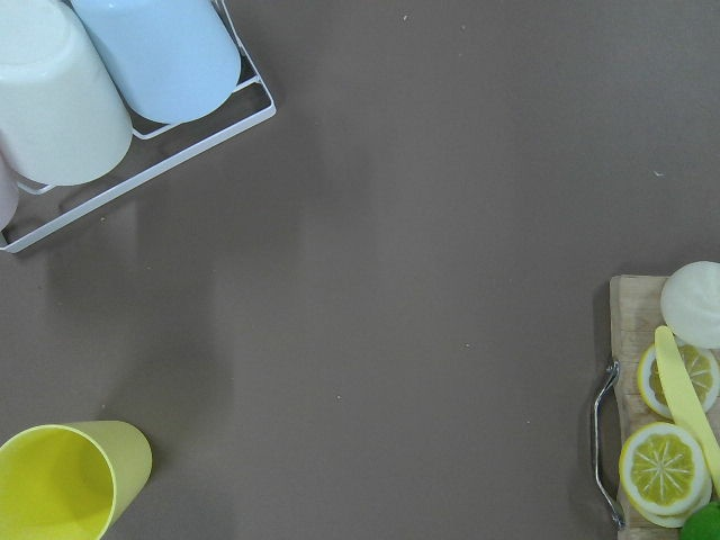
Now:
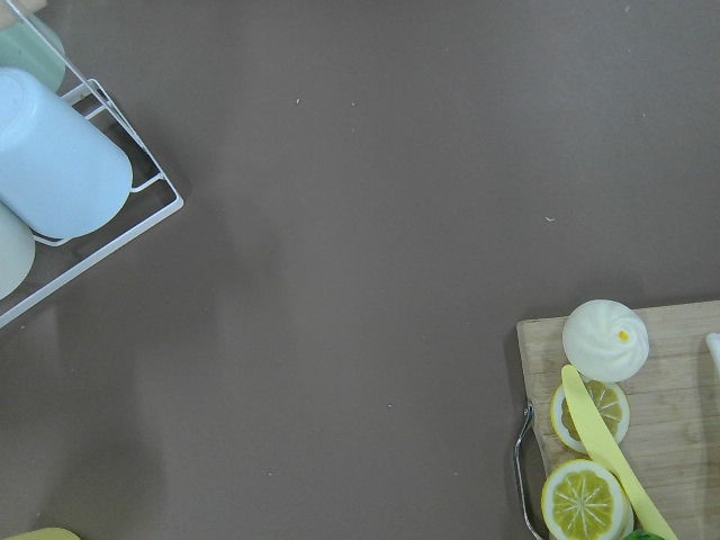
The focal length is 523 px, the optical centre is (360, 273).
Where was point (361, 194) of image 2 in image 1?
[462, 123]
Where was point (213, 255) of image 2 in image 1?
[301, 169]
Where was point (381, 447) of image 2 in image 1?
[454, 385]
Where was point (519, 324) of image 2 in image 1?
[614, 278]
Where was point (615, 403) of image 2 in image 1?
[707, 371]
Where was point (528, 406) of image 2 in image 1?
[613, 364]
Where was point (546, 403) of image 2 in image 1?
[633, 362]
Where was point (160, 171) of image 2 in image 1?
[256, 74]
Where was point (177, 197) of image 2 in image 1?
[271, 104]
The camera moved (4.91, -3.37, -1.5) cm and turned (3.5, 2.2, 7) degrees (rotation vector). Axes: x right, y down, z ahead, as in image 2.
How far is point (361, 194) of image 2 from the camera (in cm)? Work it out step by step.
Match in image 1: (462, 123)
Lens distortion: small
With the camera's turn undone = (462, 123) rotated by (-3.5, -2.2, -7) degrees = (423, 148)
Shift in x = 423 - 361 = 62 px
Pixels from centre = 423 - 360 = 63 px
Depth = (focal length · move right - pixels from centre · move ahead) / shift = (523 · 4.91 - 63 · (-1.5)) / 62 = (2567.93 - (-94.5)) / 62 = 2662.43 / 62 = 42.9 cm
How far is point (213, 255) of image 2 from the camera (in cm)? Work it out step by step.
Match in image 1: (301, 169)
Lens distortion: small
With the camera's turn undone = (301, 169) rotated by (-3.5, -2.2, -7) degrees = (271, 210)
Shift in x = 271 - 213 = 58 px
Pixels from centre = 271 - 360 = -89 px
Depth = (focal length · move right - pixels from centre · move ahead) / shift = (523 · 4.91 - (-89) · (-1.5)) / 58 = (2567.93 - 133.5) / 58 = 2434.43 / 58 = 42.0 cm
